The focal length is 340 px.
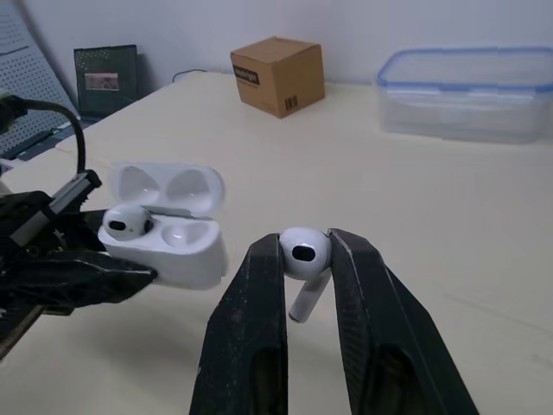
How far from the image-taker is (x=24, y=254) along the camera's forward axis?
0.170 metres

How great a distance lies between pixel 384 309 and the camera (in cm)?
6.4

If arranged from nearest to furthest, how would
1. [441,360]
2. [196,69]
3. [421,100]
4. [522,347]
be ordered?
[441,360], [522,347], [421,100], [196,69]

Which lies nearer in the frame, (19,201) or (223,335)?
(223,335)

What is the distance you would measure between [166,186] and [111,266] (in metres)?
0.042

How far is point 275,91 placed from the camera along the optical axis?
1.810 ft

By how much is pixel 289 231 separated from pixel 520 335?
0.241 meters

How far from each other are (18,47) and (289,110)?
3.482 feet

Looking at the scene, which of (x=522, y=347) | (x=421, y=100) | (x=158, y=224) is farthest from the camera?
(x=421, y=100)

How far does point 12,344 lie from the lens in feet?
0.556

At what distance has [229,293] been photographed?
0.233 feet

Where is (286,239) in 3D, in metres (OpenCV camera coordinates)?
(0.002, 0.009, 0.095)

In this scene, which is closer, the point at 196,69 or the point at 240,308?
the point at 240,308

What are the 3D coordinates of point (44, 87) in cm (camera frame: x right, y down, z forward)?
(-82.5, -41.9, 116.0)

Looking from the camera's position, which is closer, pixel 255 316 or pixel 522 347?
pixel 255 316

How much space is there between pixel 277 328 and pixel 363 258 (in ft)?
0.089

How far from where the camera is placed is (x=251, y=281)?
0.236 feet

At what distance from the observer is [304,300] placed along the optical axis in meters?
0.112

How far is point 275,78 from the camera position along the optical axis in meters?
0.541

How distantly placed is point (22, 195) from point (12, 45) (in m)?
1.246

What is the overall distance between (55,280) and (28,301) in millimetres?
28

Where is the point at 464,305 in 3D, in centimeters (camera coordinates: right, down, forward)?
(14.7, 7.8, 26.5)

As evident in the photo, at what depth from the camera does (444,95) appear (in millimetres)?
404
